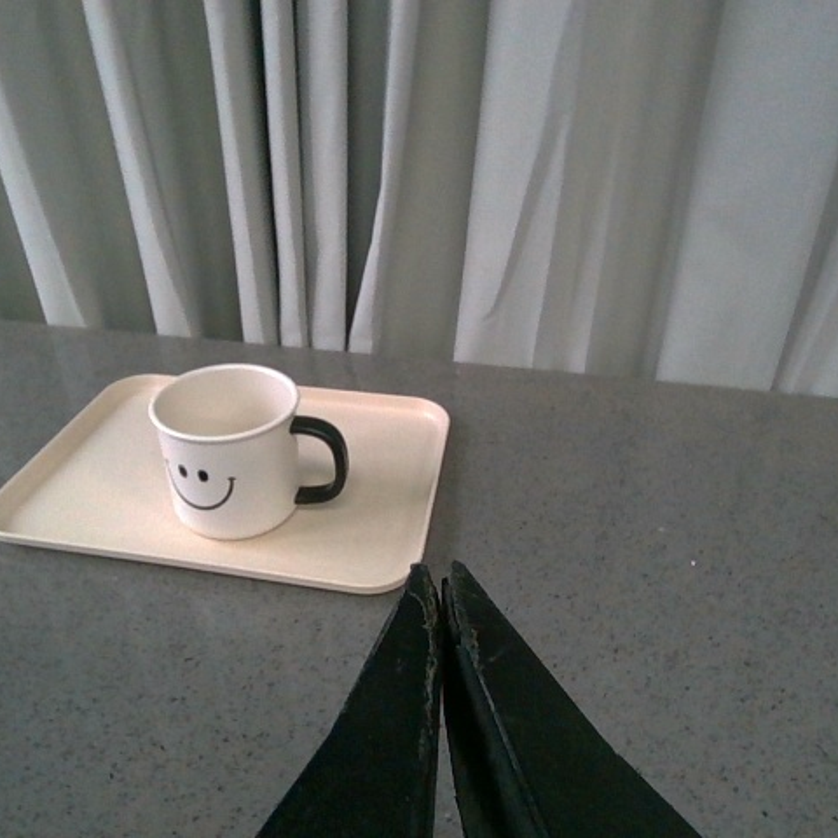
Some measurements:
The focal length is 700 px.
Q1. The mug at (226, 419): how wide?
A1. Just about 0.106m.

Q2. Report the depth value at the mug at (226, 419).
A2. 0.499m.

